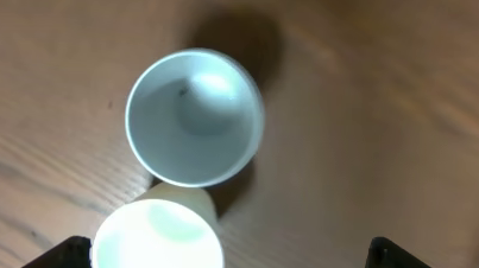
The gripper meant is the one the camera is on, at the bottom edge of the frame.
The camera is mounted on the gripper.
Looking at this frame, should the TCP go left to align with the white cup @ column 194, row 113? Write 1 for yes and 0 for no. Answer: 1
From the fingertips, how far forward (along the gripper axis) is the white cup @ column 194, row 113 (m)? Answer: About 0.199m.
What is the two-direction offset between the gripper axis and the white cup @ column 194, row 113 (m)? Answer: Left: 0.022m; down: 0.053m.
